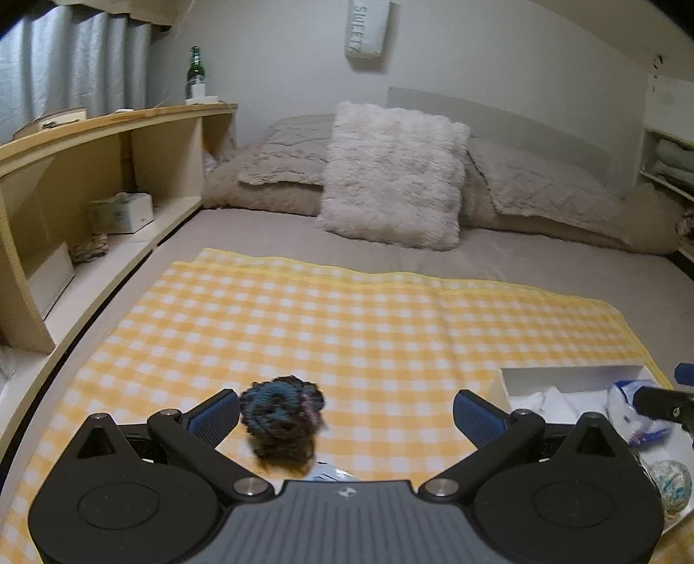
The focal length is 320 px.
(1) How much depth separates the spot at column 316, row 213 from the spot at column 488, row 131 in mm? Answer in JSON.
Solution: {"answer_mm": 184}
(2) Compute the depth of the spot at column 426, row 237 in camera coordinates. Use mm. Answer in JSON.
Solution: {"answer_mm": 732}
(3) Does the spot at column 351, row 350 lie farther from the camera than the spot at column 250, row 121? Answer in JSON.
Solution: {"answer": false}
(4) the camera and the spot at column 319, row 151 more than 500 millimetres apart? Answer in JSON.
Solution: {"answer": true}
(5) Depth reading at the spot at column 556, row 184 in mm? Answer in JSON.
Solution: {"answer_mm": 876}
